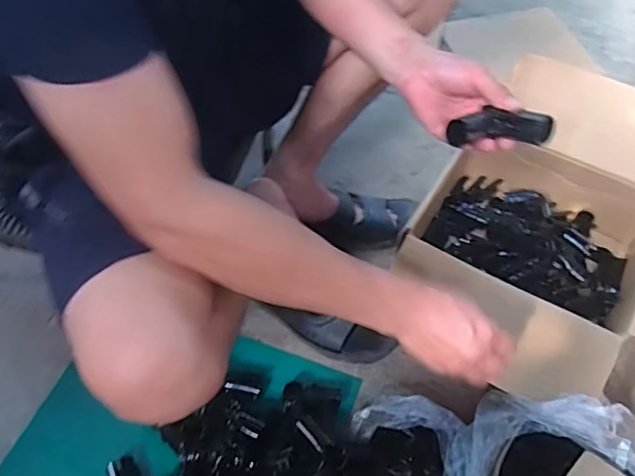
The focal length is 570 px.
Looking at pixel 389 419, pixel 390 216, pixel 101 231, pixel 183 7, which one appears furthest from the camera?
pixel 390 216

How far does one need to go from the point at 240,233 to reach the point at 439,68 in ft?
1.055

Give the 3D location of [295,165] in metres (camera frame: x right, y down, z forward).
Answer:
(-0.034, -0.111, 0.869)

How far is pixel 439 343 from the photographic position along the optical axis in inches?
22.70

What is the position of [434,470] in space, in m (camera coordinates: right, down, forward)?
(0.151, 0.300, 0.743)

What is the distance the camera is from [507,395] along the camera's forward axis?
0.722 metres

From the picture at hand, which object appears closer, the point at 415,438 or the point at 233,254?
the point at 233,254

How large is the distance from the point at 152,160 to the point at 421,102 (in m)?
0.353

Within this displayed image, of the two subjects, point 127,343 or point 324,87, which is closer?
point 127,343

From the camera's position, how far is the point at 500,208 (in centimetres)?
97.6

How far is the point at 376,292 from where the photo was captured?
0.568m

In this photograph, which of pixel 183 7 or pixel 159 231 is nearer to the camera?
pixel 159 231

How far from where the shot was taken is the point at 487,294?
77.0 centimetres

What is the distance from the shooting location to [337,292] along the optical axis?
55.9 centimetres

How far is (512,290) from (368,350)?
0.728 ft

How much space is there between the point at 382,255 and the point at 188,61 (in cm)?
47.1

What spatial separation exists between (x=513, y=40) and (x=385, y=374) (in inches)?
34.43

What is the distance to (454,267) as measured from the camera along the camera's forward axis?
0.789 meters

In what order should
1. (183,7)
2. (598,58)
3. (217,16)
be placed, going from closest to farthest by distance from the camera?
(183,7) → (217,16) → (598,58)

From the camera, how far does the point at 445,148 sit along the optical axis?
1120 millimetres

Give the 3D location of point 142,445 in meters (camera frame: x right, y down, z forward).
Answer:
(-0.237, 0.281, 0.773)

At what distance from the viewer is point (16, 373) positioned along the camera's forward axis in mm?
795

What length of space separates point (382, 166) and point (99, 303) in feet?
2.285
